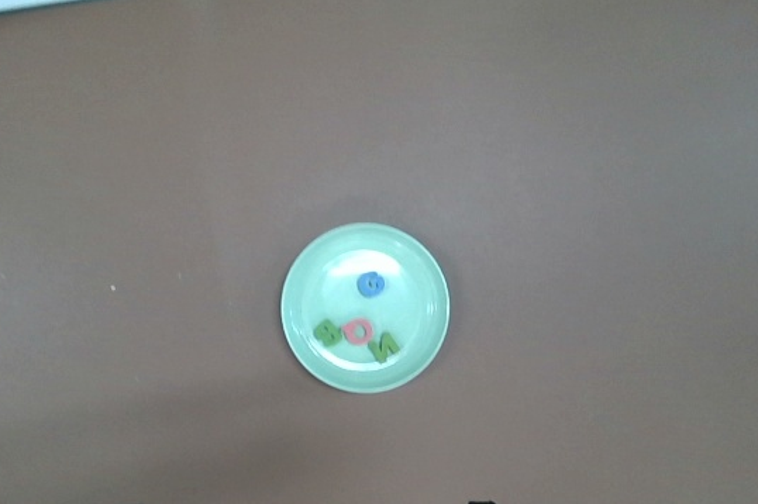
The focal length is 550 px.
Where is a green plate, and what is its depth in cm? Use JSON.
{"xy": [413, 279], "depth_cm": 66.2}
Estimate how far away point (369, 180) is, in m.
0.66
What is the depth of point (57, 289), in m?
0.66
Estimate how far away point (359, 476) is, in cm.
67.5
